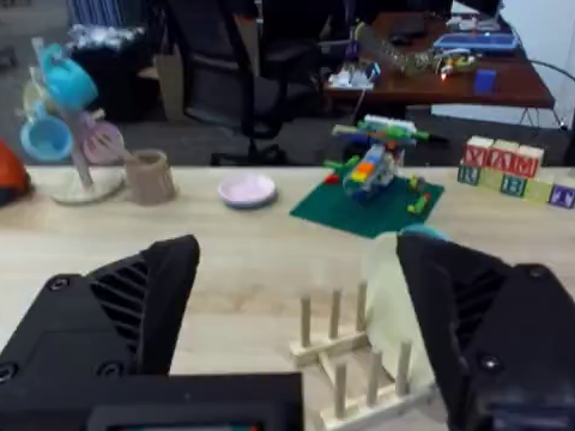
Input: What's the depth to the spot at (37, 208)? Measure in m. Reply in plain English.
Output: The estimated depth of the spot at (37, 208) from the camera is 0.613 m.
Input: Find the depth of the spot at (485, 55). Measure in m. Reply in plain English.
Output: From the viewpoint of this photo, the spot at (485, 55) is 1.575 m away.
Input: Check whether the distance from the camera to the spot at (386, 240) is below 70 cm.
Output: Yes.
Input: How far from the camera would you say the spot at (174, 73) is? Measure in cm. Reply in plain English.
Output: The spot at (174, 73) lies at roughly 305.1 cm from the camera.
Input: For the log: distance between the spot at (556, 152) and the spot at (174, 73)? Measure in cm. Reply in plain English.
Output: The spot at (556, 152) and the spot at (174, 73) are 246.7 cm apart.
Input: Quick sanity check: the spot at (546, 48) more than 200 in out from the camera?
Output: No.
